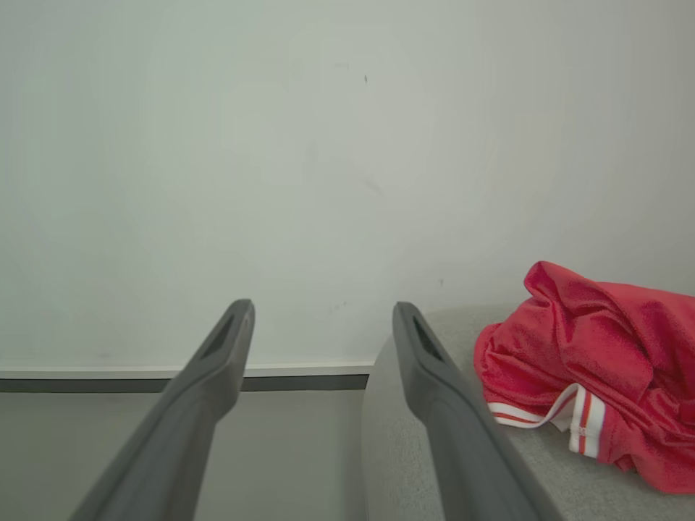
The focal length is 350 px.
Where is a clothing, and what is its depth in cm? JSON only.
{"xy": [649, 367], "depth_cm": 19.2}
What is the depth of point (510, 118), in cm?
52.8
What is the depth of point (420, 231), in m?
0.609
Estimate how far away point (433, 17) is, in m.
0.473
